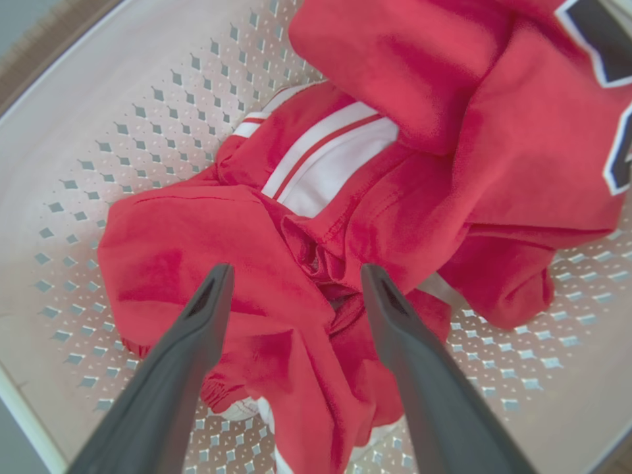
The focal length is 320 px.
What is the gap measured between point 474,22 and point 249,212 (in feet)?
0.45

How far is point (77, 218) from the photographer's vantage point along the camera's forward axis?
0.19 metres

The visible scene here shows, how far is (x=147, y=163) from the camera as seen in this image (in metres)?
0.20

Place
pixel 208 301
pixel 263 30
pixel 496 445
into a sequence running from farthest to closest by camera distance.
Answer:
pixel 263 30
pixel 208 301
pixel 496 445

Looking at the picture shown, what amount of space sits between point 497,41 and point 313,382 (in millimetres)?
163

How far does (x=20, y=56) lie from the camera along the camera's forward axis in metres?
0.12

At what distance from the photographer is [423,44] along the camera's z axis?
130mm

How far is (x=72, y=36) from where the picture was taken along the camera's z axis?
0.13 metres

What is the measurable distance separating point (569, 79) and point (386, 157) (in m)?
0.08

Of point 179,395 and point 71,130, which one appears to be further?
point 71,130

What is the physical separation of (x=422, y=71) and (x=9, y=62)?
0.553ft

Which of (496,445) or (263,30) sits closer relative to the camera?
(496,445)

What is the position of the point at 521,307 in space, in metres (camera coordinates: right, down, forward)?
(0.104, 0.035, 0.161)

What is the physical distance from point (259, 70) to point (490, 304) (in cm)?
20.0

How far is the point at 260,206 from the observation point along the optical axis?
19.3cm

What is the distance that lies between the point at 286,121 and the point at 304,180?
41mm

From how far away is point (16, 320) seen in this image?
0.14m

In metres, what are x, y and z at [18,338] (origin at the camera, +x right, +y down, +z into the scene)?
(-0.135, 0.046, 0.133)

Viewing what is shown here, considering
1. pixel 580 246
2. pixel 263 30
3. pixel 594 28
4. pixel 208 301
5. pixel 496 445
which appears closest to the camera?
pixel 496 445

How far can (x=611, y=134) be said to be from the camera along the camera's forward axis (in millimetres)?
123

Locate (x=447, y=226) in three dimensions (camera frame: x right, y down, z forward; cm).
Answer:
(6.0, -0.5, 14.9)

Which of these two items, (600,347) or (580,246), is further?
(580,246)

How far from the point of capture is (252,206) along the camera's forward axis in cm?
19.0
